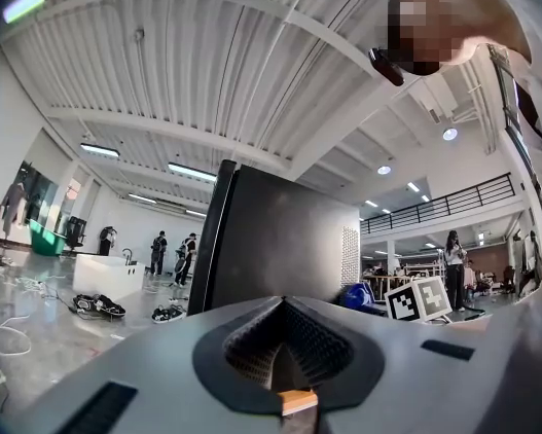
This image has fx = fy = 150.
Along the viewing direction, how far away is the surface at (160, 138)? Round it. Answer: approximately 2.5 metres
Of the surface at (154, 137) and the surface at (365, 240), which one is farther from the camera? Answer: the surface at (365, 240)
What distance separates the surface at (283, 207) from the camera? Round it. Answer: approximately 0.3 metres
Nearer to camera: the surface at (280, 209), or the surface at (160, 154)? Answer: the surface at (280, 209)
